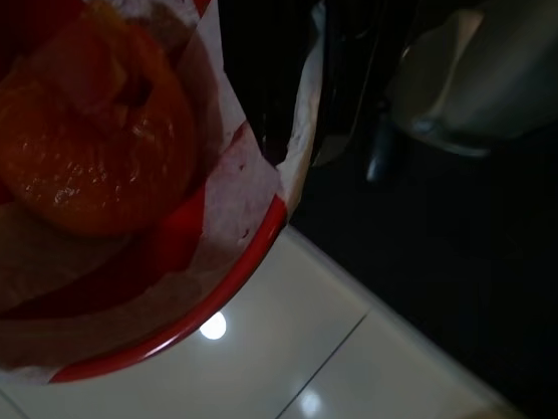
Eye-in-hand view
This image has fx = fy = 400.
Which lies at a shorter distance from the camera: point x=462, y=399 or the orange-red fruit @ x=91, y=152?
The orange-red fruit @ x=91, y=152

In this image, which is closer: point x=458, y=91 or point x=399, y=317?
Point x=458, y=91

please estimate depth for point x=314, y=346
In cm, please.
Around 65.7 centimetres

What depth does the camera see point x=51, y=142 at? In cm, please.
Around 16.6 centimetres

